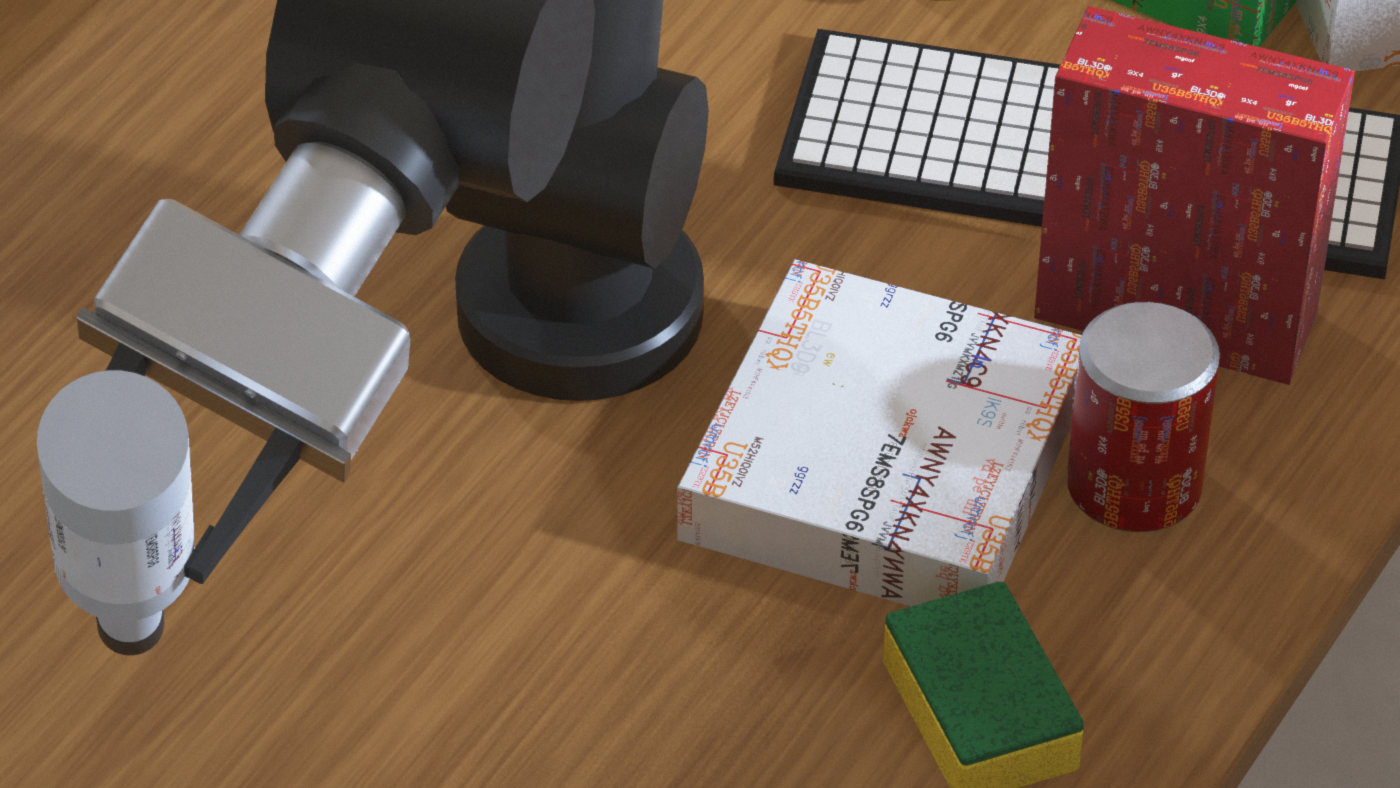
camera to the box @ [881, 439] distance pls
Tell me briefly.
2.27 m, roughly.

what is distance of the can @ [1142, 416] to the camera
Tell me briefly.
It's 2.22 m away.

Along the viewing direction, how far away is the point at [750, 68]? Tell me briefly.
Somewhere near 2.55 m.

